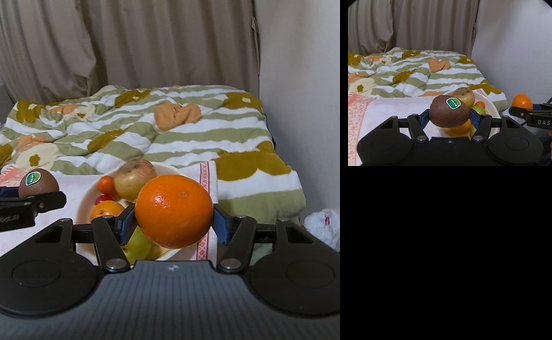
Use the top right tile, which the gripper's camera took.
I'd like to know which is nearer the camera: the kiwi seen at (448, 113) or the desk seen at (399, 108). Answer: It looks like the kiwi is nearer.
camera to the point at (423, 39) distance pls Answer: It's roughly 115.7 cm from the lens.
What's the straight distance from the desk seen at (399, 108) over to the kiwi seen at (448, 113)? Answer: They're about 22.6 cm apart.
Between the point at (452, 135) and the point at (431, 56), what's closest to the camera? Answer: The point at (452, 135) is closest.
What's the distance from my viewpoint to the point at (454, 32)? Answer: Depth: 119.2 cm.
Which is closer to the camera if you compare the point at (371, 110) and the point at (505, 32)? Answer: The point at (371, 110) is closer to the camera.
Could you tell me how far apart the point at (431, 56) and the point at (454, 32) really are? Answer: About 60.4 cm apart.
